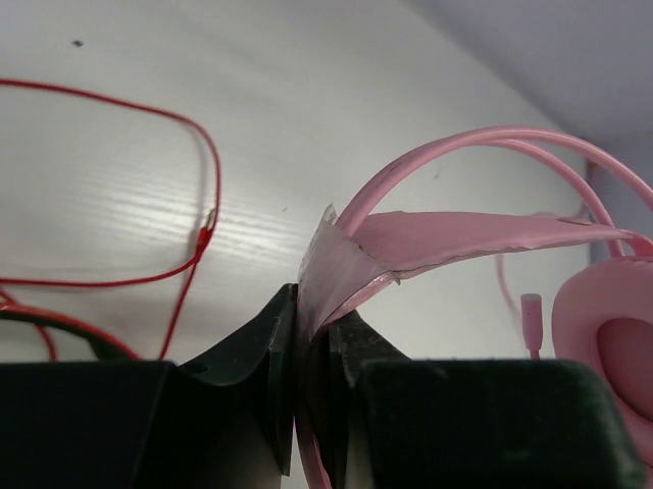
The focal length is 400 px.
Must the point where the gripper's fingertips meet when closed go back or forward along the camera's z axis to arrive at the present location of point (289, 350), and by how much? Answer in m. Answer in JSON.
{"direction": "back", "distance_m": 0.042}

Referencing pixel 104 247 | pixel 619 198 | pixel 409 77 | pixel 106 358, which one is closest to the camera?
pixel 106 358

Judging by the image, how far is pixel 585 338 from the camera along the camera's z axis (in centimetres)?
18.7

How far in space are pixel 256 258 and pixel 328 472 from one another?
219 millimetres

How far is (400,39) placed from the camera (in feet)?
1.465

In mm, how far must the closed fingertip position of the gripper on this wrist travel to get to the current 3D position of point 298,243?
189

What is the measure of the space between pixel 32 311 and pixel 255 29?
0.267m

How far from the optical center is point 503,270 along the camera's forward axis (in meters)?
0.538

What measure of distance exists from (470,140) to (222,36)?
0.800 ft

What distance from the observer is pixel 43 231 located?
0.227m

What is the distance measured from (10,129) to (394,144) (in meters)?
0.322

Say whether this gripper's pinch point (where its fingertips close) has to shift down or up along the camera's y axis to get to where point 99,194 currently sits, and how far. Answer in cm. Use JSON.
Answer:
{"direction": "up", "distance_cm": 5.1}

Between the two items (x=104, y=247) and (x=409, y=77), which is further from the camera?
(x=409, y=77)

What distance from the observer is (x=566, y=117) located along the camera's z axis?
69.3 centimetres

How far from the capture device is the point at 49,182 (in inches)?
9.09

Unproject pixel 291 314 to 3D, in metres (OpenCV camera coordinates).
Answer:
(-0.011, 0.019, 0.116)

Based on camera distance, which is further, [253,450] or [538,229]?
[538,229]

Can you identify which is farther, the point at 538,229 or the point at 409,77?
the point at 409,77

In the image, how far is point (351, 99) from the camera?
38.9 cm

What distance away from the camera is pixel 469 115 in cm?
52.0

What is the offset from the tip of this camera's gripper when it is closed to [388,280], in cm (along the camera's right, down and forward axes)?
(2.3, -0.7, -3.3)

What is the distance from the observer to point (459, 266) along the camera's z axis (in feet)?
1.557

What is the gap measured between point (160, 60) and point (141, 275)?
0.495 ft

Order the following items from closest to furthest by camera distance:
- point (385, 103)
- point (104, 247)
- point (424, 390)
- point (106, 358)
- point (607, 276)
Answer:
1. point (424, 390)
2. point (607, 276)
3. point (106, 358)
4. point (104, 247)
5. point (385, 103)

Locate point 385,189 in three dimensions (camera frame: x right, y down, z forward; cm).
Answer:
(2.1, -2.2, 14.7)

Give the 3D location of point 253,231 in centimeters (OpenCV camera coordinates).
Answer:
(-5.9, -1.4, 31.1)

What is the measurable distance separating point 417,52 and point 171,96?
30.7 cm
